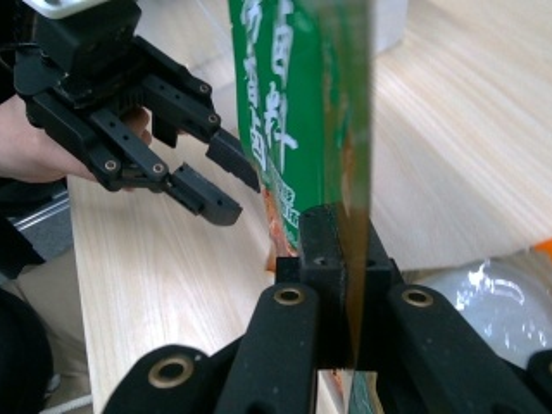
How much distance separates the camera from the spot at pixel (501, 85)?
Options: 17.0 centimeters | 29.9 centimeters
29.9 centimeters
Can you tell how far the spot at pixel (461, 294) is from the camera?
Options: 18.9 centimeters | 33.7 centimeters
18.9 centimeters
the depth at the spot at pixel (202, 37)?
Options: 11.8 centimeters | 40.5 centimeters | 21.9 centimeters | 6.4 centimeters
40.5 centimeters
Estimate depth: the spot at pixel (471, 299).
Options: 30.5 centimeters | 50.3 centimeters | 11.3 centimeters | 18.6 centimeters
18.6 centimeters
